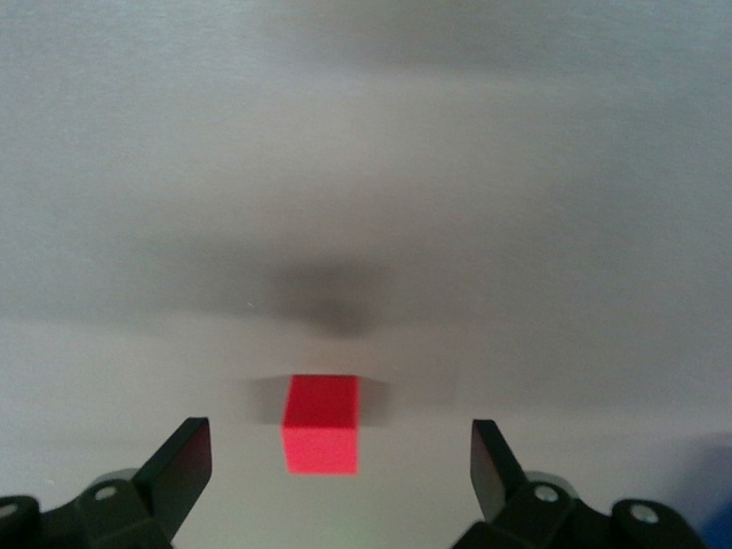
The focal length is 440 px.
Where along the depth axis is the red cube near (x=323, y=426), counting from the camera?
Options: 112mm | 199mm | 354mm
199mm
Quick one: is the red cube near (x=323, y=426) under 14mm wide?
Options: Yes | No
No
